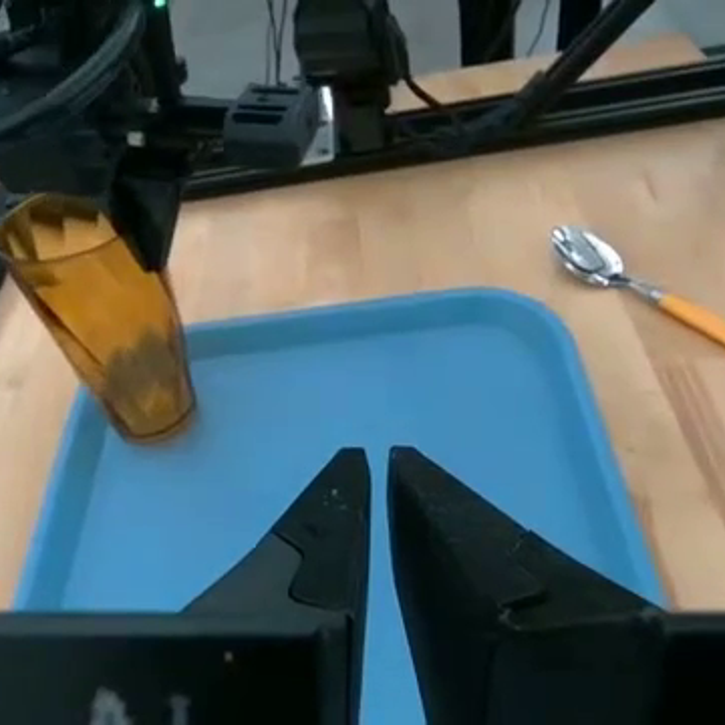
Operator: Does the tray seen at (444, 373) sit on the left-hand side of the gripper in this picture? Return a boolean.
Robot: false
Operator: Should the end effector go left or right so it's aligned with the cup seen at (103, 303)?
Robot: Going by the photo, left.
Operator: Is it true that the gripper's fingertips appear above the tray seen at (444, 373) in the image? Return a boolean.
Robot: False.
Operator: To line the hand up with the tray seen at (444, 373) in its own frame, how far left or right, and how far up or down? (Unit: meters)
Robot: You'd move 0.074 meters right and 0.108 meters down.
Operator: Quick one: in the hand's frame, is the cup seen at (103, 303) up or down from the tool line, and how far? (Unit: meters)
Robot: Move the gripper 0.039 meters down.
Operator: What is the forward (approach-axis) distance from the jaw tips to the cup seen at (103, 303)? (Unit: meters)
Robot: 0.277 meters from the fingertips.
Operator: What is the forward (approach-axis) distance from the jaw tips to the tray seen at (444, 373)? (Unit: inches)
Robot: About 13.6 inches.
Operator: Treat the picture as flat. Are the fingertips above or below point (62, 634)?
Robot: In the picture, the fingertips are above point (62, 634).
